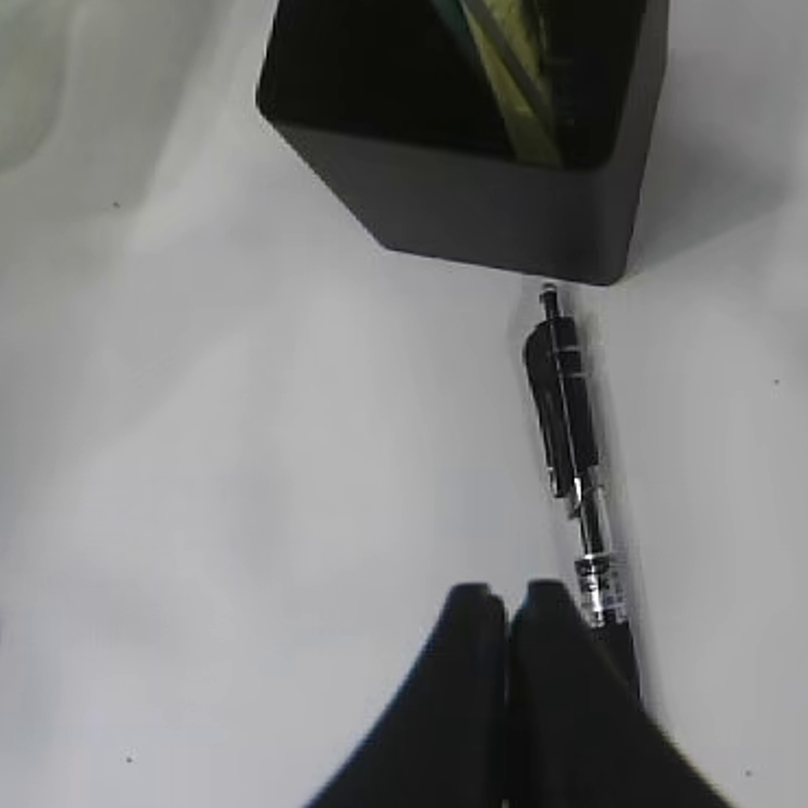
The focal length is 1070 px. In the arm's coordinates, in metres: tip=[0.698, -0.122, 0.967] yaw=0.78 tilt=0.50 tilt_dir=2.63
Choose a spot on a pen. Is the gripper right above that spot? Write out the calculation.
Pen: pixel (555, 365)
Going straight down, the gripper lands at: (580, 512)
Gap right in the image ≈ -0.006 m
Gap up in the image ≈ 0.041 m
Image right, in the arm's axes = (cos(yaw), sin(yaw)) = (cos(0.78), sin(0.78)) = (0.711, 0.703)
Image up, in the arm's axes = (-sin(yaw), cos(yaw)) = (-0.703, 0.711)
Move = gap right × image right + gap up × image up = -0.006 × (0.711, 0.703) + 0.041 × (-0.703, 0.711) = (-0.033, 0.025) m
New position = tip + move = (0.698, -0.122) + (-0.033, 0.025) = (0.665, -0.097) m
Distance to move = √((-0.033)² + 0.025²) = 0.041 m
Lined up (within 0.02 m)? 0.041 ≥ 0.02, so no
